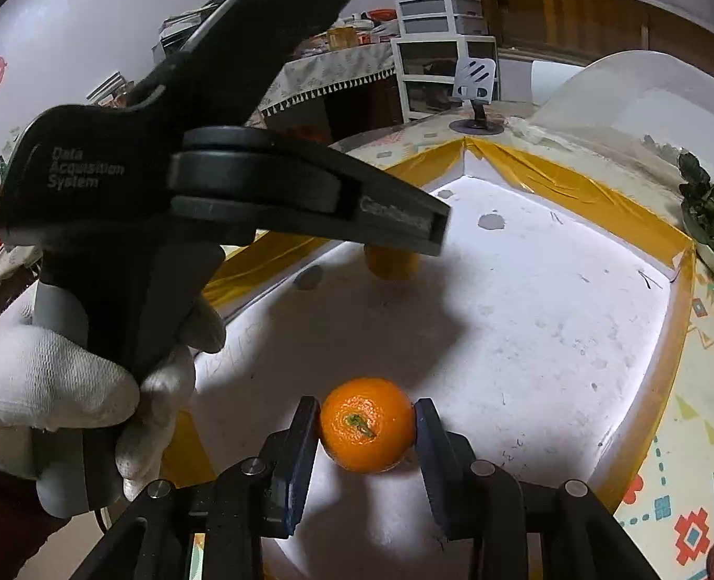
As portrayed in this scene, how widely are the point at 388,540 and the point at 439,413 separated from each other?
6.3 centimetres

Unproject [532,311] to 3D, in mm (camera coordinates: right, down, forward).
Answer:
(103, 11, 168)

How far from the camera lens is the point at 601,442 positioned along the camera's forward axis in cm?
10.6

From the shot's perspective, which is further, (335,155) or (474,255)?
(474,255)

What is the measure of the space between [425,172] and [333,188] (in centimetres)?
22.6

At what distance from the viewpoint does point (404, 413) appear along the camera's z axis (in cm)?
10.5

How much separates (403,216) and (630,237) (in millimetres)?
223

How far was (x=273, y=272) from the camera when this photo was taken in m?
0.221

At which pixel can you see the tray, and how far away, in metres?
(551, 338), 0.153 metres

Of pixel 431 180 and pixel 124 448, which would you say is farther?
pixel 431 180

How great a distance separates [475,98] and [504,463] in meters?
0.433

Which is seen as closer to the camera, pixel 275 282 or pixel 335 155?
pixel 335 155

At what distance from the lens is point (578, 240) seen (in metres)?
0.202

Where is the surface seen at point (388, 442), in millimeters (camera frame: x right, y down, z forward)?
(11, 51, 100)

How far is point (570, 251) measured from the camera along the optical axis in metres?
0.196

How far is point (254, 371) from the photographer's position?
0.177 meters

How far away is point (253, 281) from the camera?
213 mm

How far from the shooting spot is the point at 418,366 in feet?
0.522
